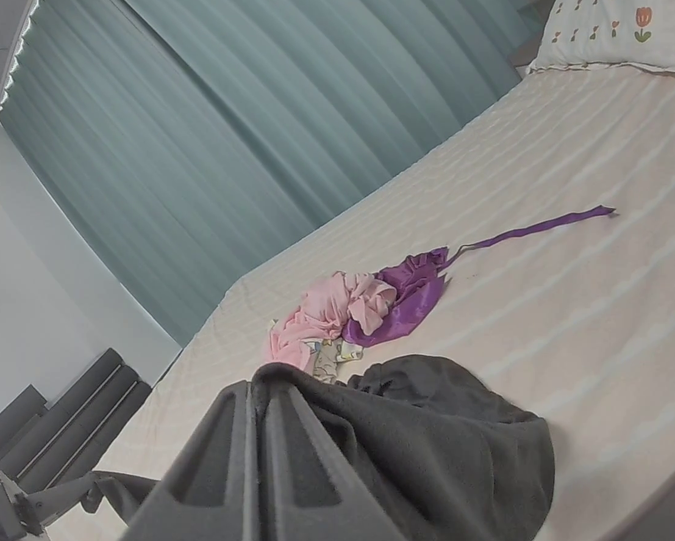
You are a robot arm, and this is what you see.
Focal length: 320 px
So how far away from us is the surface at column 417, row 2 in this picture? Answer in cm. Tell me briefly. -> Along the camera's viewing axis, the surface at column 417, row 2 is 112.4 centimeters out.
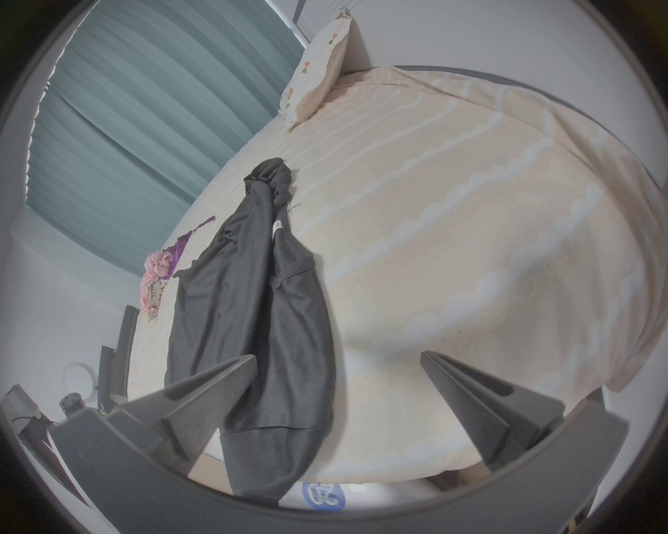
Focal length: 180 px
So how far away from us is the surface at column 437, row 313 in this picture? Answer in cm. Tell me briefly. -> Along the camera's viewing axis, the surface at column 437, row 313 is 11.1 centimeters out.
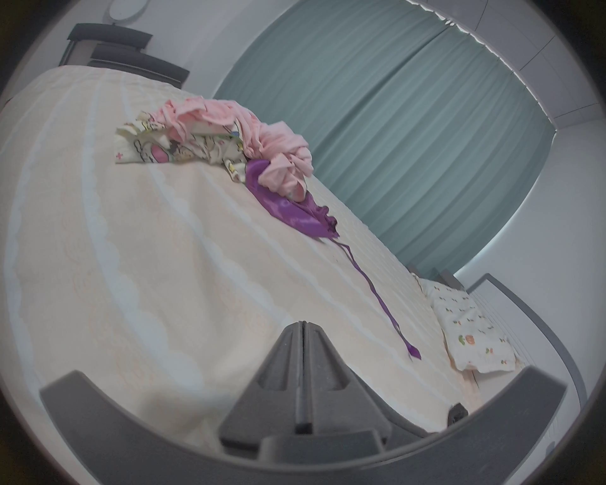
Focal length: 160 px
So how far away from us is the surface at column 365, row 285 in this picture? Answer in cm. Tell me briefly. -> Along the camera's viewing axis, the surface at column 365, row 285 is 30.3 centimeters out.
